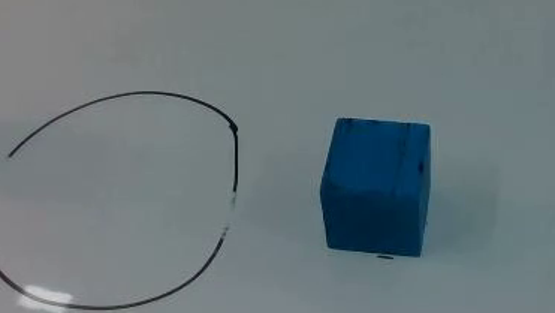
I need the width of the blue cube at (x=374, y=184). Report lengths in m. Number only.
0.052
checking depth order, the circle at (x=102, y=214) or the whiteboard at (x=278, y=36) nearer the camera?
circle
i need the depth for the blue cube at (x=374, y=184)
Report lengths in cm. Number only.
43.6
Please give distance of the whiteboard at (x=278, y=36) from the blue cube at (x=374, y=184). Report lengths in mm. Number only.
197
